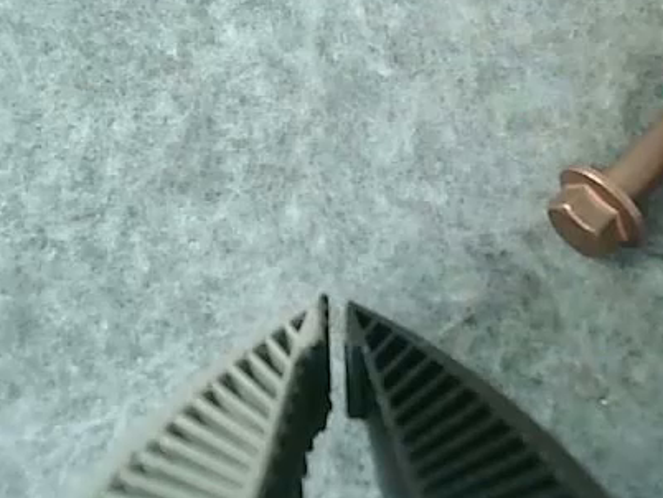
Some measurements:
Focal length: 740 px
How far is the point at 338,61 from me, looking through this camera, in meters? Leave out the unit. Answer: 0.165
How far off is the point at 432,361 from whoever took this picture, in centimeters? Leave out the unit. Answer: 11.1
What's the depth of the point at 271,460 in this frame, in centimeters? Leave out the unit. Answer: 9.4
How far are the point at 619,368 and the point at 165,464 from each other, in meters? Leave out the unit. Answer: 0.088
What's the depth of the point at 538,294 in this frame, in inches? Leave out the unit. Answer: 5.7
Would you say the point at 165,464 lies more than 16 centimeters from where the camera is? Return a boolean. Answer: false
